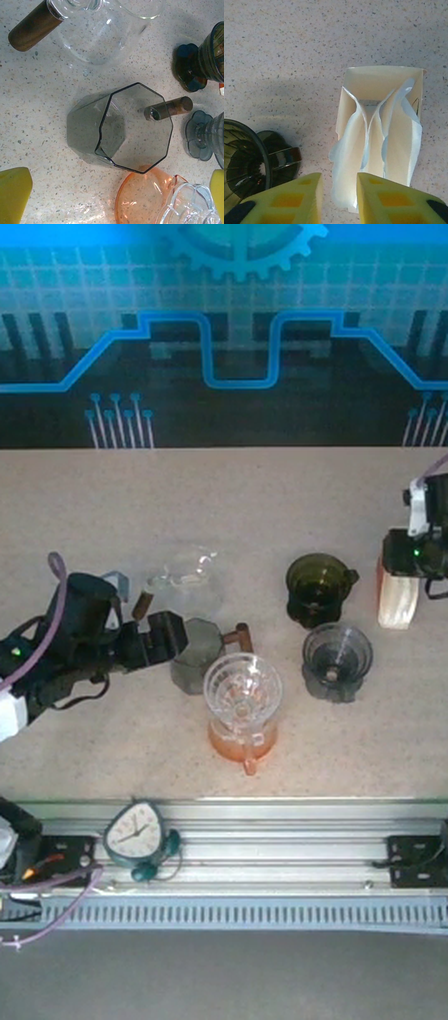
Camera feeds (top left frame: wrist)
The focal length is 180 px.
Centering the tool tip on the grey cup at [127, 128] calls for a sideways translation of 6 millimeters to the right.
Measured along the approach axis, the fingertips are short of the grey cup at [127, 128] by 69 millimeters.
